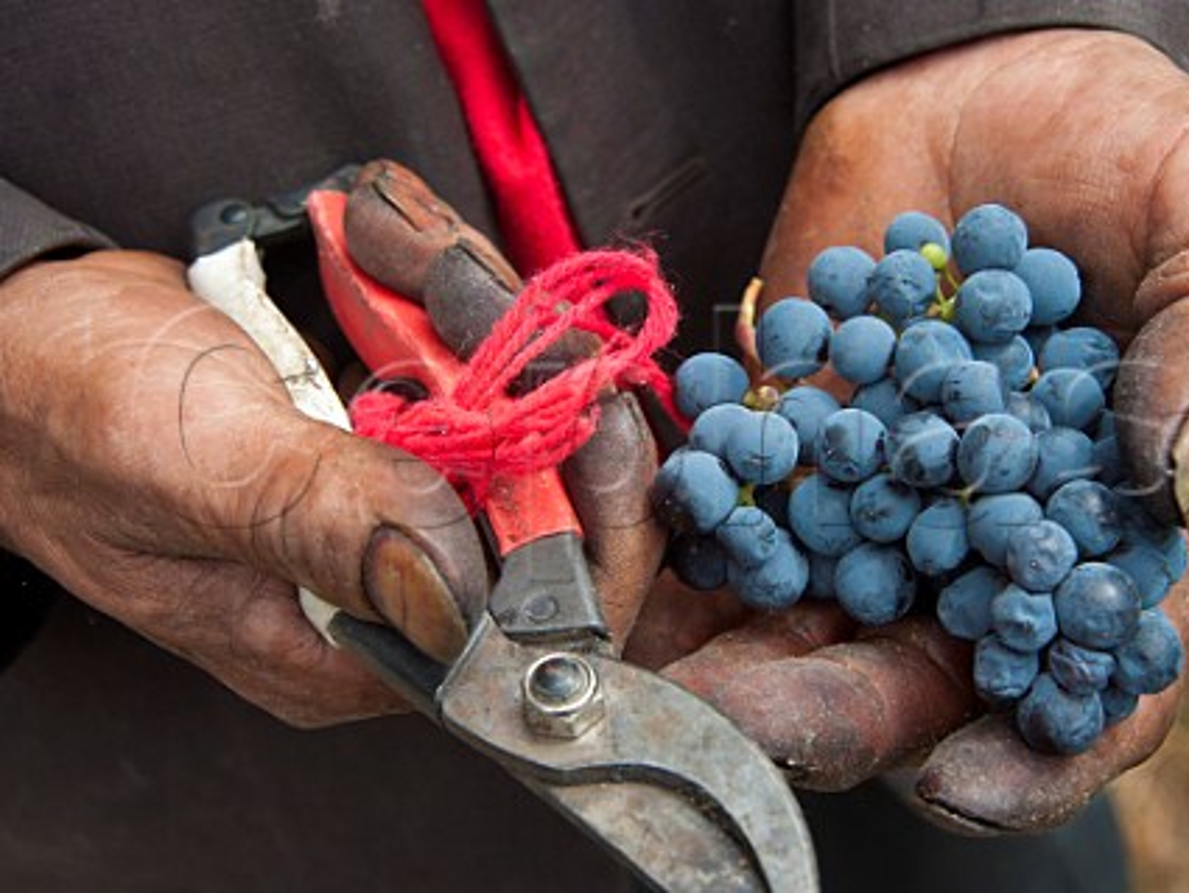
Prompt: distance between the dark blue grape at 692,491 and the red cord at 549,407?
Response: It's about 3.0 centimeters.

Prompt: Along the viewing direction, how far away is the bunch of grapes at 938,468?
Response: About 47.2 centimeters from the camera.

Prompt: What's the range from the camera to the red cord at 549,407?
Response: The red cord at 549,407 sits about 47.7 centimeters away.

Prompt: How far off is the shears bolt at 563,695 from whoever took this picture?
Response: It's about 44.5 centimeters away.

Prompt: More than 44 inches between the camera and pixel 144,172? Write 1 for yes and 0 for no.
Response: 0

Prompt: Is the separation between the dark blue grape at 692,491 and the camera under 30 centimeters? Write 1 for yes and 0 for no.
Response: 0

